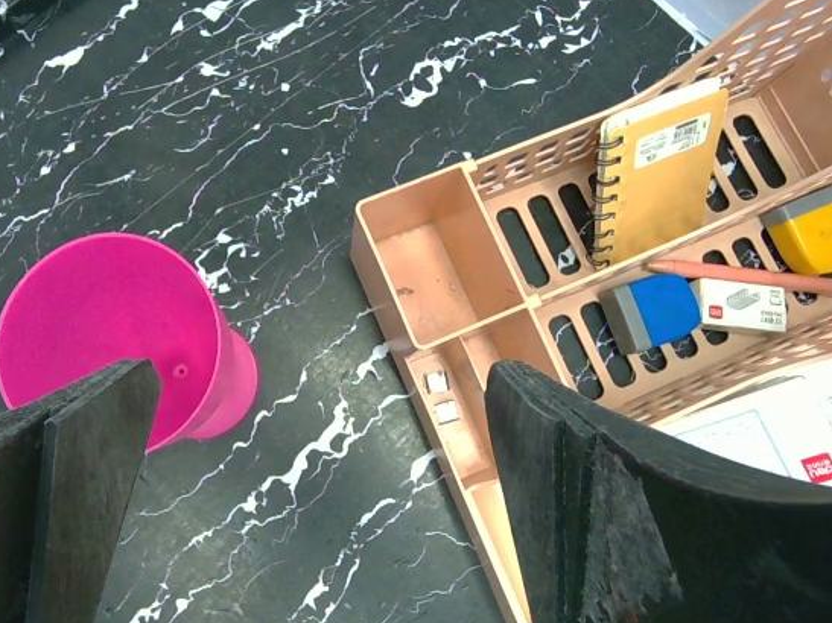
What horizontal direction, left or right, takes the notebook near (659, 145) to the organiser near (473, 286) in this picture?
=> left
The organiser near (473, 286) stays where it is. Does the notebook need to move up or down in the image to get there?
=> down
